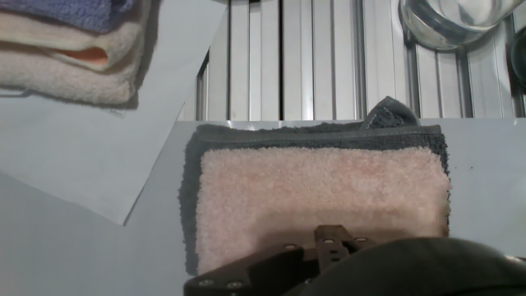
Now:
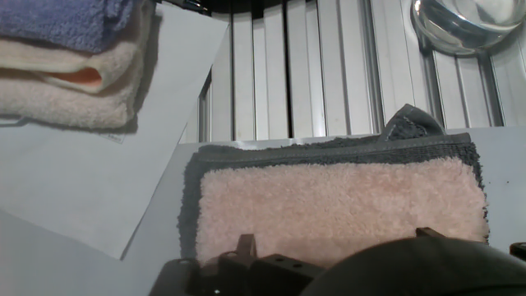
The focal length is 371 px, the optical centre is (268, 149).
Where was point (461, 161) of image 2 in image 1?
[431, 151]
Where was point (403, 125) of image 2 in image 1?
[383, 115]
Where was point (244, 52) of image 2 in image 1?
[240, 35]
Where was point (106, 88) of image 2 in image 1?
[111, 66]
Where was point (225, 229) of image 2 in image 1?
[223, 202]
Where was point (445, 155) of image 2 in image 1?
[418, 145]
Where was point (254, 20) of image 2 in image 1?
[251, 3]
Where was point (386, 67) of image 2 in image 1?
[372, 57]
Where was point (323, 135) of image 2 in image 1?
[311, 118]
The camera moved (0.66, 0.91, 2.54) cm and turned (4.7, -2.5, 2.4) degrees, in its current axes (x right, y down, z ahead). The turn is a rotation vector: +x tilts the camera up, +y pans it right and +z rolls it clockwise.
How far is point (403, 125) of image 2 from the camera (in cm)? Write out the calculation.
Match in image 1: (383, 115)
Lens distortion: small
Without the rotation = (383, 115) rotated by (-4.7, 2.5, -2.4) degrees = (400, 140)
Disparity in y = 140 - 125 = 15 px
Pixels from centre = 140 - 149 = -9 px
Depth = (focal length * move down - pixels from centre * move ahead) / disparity = (371 * 0.91 - (-9) * 2.54) / 15 = (337.61 - (-22.86)) / 15 = 360.47 / 15 = 24.0 cm
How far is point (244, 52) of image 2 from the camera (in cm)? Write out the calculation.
Match in image 1: (240, 35)
Lens distortion: small
Without the rotation = (240, 35) rotated by (-4.7, 2.5, -2.4) degrees = (253, 69)
Disparity in y = 69 - 52 = 17 px
Pixels from centre = 69 - 149 = -80 px
Depth = (focal length * move down - pixels from centre * move ahead) / disparity = (371 * 0.91 - (-80) * 2.54) / 17 = (337.61 - (-203.2)) / 17 = 540.81 / 17 = 31.8 cm
